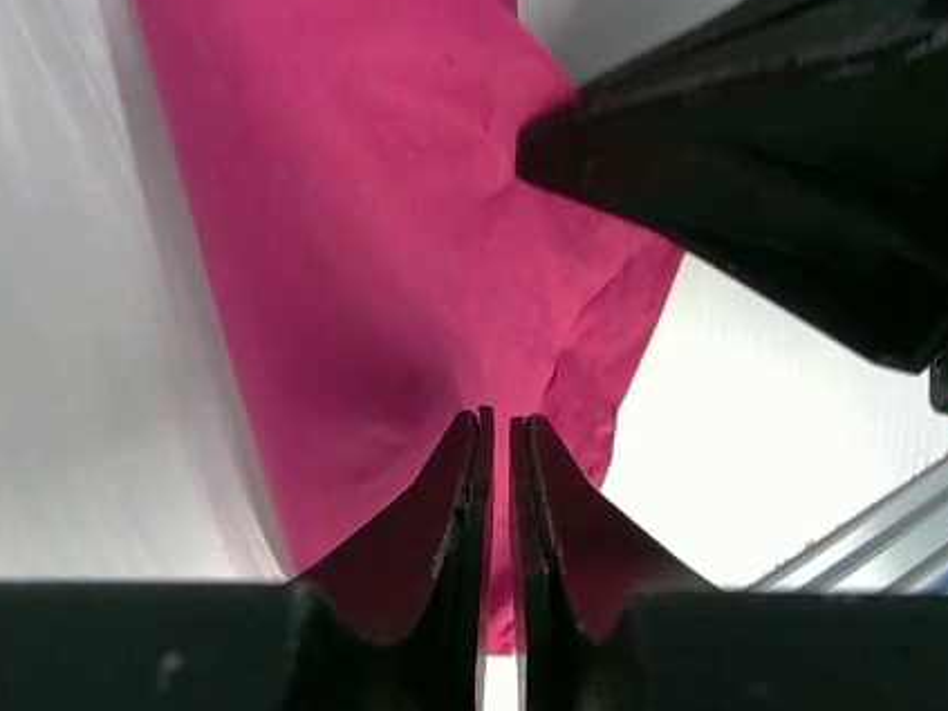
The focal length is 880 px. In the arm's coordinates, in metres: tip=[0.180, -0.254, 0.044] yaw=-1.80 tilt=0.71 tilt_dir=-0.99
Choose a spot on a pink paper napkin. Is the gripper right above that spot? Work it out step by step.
Pink paper napkin: pixel (348, 70)
Going straight down, the gripper lands at: (442, 388)
Offset right in the image ~ -0.015 m
Offset up in the image ~ 0.058 m
Image right, in the arm's axes = (cos(yaw), sin(yaw)) = (cos(-1.80), sin(-1.80)) = (-0.227, -0.974)
Image up, in the arm's axes = (-sin(yaw), cos(yaw)) = (0.974, -0.227)
Move = offset right * image right + offset up * image up = -0.015 * (-0.227, -0.974) + 0.058 * (0.974, -0.227) = (0.060, 0.001) m
Target = tip + move = (0.180, -0.254) + (0.060, 0.001) = (0.240, -0.253) m
Distance to move = sqrt(0.060**2 + 0.001**2) = 0.060 m
Lined up (within 0.02 m)? 0.060 >= 0.02, so no
